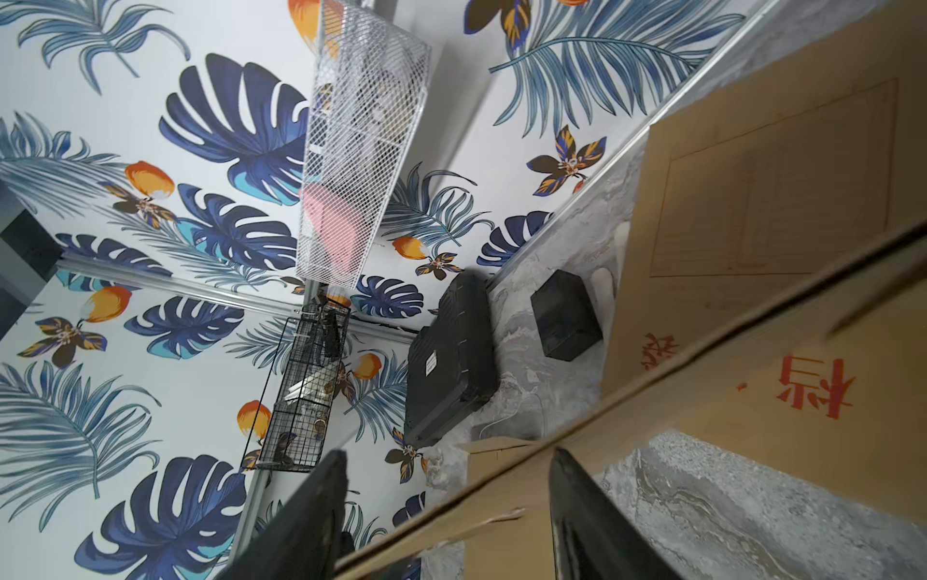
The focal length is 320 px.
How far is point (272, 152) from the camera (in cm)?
53.1
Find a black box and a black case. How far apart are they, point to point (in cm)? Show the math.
Black box: at (561, 305), depth ≈ 45.5 cm
Black case: at (452, 383), depth ≈ 65.1 cm
Difference across the image ≈ 22.0 cm
Depth difference = 65.1 - 45.5 = 19.6 cm
Total distance = √(difference across the image² + depth difference²) = √(22.0² + 19.6²) = 29.5 cm
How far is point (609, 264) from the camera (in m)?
0.45
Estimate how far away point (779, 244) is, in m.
0.28
